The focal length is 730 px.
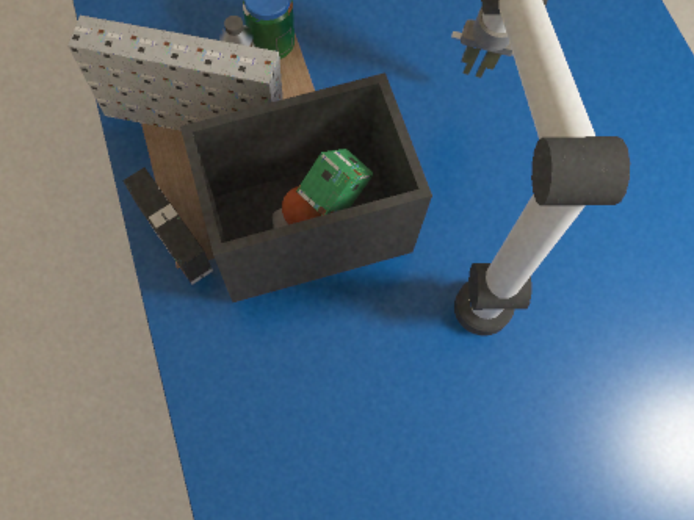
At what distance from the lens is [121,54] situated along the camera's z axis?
1.06 meters

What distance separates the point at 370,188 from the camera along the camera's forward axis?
1.22 meters

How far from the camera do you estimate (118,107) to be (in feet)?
3.98

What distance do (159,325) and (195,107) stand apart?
35.3cm

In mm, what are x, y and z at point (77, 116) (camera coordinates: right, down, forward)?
(-854, -455, 2266)

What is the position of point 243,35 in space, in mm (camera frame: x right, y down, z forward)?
(-171, -372, 1197)

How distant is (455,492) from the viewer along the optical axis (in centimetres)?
106.8

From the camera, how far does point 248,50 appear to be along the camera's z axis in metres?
1.07

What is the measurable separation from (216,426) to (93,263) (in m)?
1.18

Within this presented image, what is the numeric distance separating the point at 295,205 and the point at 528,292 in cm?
35.0

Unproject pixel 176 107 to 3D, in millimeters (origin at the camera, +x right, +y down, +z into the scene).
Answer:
(-278, -249, 1173)

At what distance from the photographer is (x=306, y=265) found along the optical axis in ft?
3.58

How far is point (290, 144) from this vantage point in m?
1.12

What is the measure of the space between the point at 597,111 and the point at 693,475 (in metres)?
0.60

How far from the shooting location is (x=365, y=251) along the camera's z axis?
1.11m

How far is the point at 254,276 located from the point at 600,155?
535 millimetres

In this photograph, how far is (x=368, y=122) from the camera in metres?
1.14

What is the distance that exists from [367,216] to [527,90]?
0.27m
